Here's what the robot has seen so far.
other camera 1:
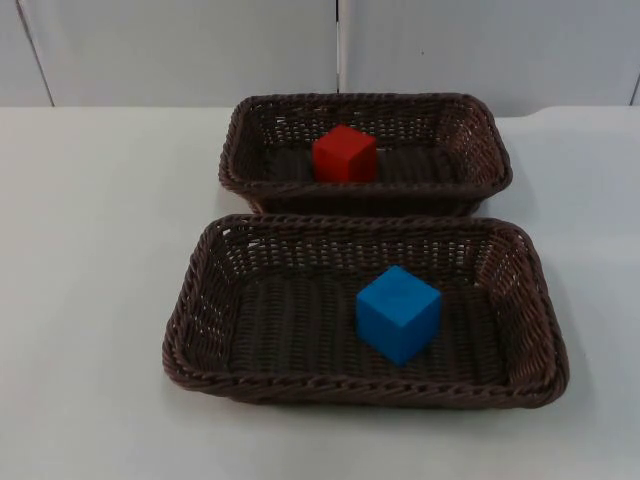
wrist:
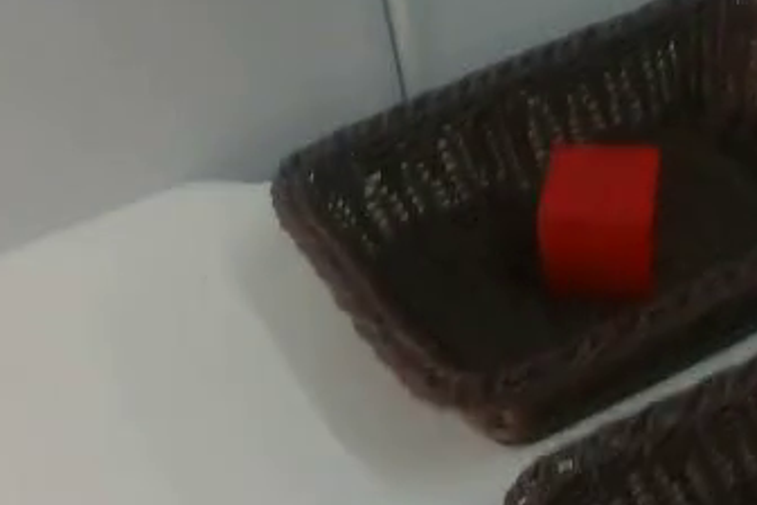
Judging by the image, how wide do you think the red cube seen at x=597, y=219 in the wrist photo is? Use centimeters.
~5.1 centimetres

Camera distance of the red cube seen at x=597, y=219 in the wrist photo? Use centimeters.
~59.5 centimetres

